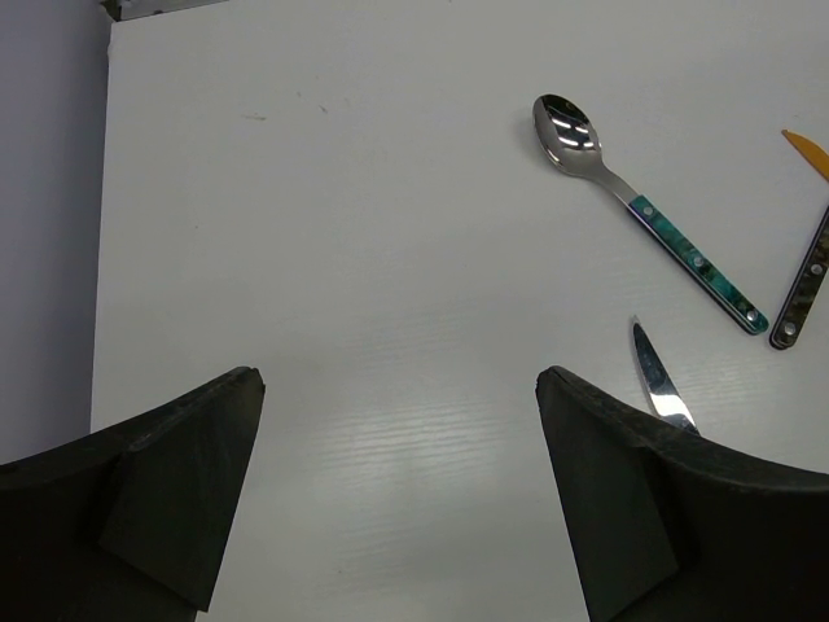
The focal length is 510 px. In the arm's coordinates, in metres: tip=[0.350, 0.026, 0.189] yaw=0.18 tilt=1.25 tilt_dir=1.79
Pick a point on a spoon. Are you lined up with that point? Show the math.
Spoon: at (567, 136)
Where the gripper would land if lowered straight down: (441, 443)
Error right in the image ~ 0.093 m
Error up in the image ~ 0.201 m
Image right, in the arm's axes = (cos(yaw), sin(yaw)) = (cos(0.18), sin(0.18)) = (0.984, 0.179)
Image up, in the arm's axes = (-sin(yaw), cos(yaw)) = (-0.179, 0.984)
Move = error right * image right + error up * image up = 0.093 * (0.984, 0.179) + 0.201 * (-0.179, 0.984) = (0.056, 0.214) m
Goal = tip + move = (0.350, 0.026) + (0.056, 0.214) = (0.406, 0.240) m
Distance to move = sqrt(0.056**2 + 0.214**2) = 0.221 m
Lined up (within 0.02 m)? 0.221 >= 0.02, so no
